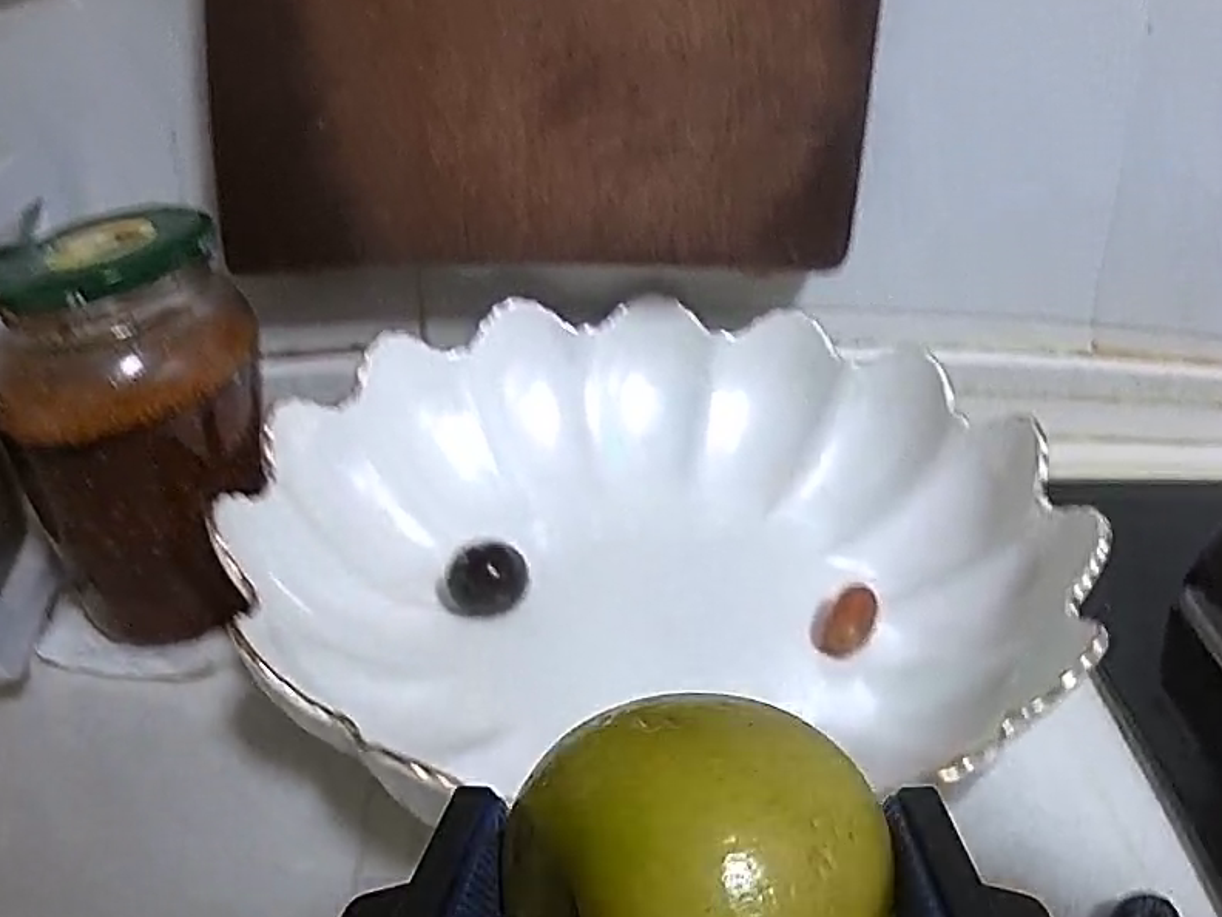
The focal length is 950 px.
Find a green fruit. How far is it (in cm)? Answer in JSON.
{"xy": [699, 857], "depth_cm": 9.4}
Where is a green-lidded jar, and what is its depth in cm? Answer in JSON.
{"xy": [125, 363], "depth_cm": 25.2}
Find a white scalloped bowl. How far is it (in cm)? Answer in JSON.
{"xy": [682, 482], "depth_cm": 39.9}
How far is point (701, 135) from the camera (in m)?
0.35
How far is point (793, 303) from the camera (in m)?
0.43
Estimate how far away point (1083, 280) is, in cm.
43.8
